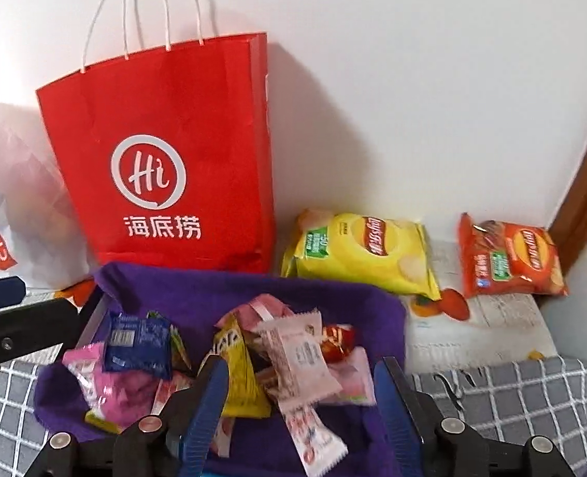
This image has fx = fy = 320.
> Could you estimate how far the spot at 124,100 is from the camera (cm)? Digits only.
23.8
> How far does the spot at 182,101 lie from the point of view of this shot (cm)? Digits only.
24.0
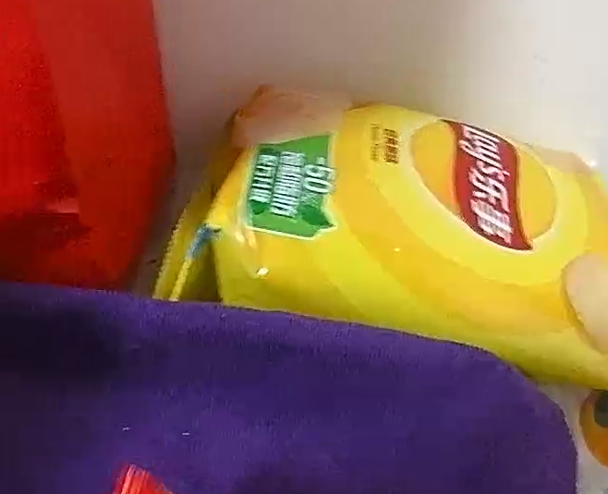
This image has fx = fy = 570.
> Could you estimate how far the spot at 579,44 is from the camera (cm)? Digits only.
22.4
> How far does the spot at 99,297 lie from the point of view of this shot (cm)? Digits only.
16.1
